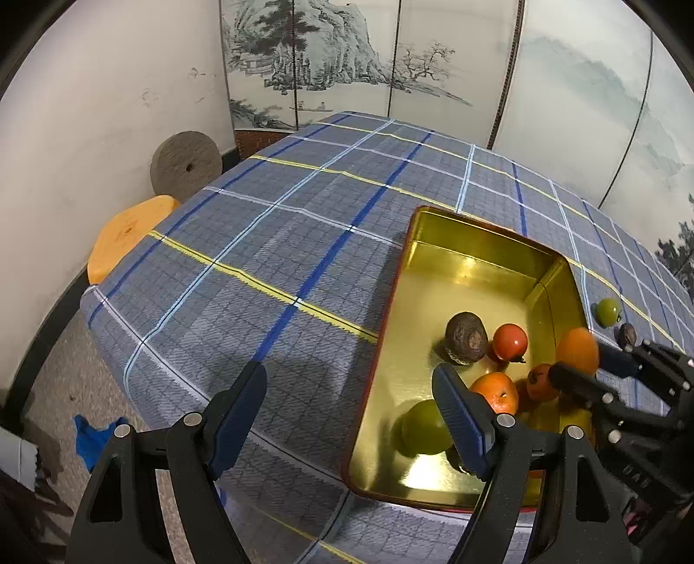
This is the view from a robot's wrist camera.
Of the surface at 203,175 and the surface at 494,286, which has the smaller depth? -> surface at 494,286
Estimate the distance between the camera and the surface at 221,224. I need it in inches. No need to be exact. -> 11
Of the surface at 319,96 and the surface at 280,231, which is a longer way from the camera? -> surface at 319,96
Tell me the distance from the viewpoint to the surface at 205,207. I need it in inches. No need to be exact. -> 12
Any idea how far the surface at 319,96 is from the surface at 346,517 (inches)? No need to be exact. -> 56
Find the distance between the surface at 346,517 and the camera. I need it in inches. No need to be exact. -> 5
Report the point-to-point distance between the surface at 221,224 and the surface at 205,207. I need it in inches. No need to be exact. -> 2
